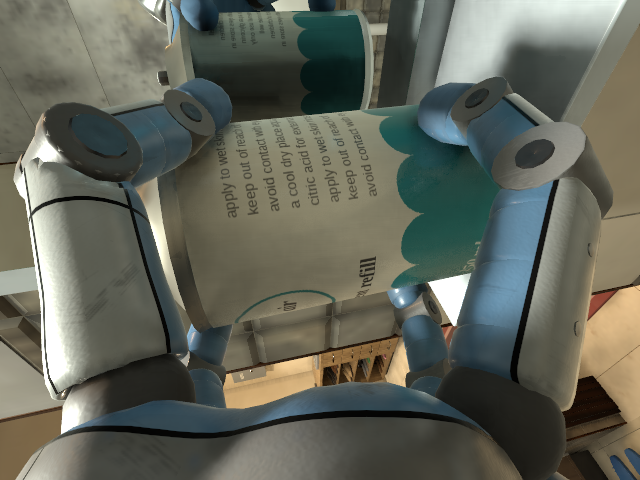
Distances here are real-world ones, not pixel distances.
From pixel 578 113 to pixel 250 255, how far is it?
0.366ft

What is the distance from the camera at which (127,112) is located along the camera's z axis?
6.7cm

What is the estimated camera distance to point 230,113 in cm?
10.0

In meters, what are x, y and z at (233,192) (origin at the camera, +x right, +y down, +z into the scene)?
(-0.021, -0.012, 0.086)

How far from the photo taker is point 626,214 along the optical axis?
13.23 inches

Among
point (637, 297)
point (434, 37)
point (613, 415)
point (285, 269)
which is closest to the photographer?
point (285, 269)

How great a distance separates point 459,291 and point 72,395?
0.176 m

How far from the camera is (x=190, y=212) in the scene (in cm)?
8.4

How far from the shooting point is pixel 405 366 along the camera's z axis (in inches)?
140.53

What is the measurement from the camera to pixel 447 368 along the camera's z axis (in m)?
0.115

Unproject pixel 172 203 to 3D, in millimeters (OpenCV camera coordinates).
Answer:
(-35, -9, 83)

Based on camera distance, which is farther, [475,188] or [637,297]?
[637,297]

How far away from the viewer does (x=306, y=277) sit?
0.313 ft

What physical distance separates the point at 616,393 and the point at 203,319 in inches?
73.02

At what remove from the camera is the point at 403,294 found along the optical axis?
5.39 inches

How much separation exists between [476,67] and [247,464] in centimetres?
16.4

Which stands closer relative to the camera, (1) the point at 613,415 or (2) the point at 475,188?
(2) the point at 475,188

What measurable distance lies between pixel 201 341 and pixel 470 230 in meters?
0.094

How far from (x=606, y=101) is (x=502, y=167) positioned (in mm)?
245

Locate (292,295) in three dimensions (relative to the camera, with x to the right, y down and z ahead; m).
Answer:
(-0.008, 0.016, 0.099)

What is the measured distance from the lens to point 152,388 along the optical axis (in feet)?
0.145

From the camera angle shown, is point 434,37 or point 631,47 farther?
point 631,47

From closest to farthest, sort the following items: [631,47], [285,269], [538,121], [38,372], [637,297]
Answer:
[538,121], [285,269], [631,47], [38,372], [637,297]
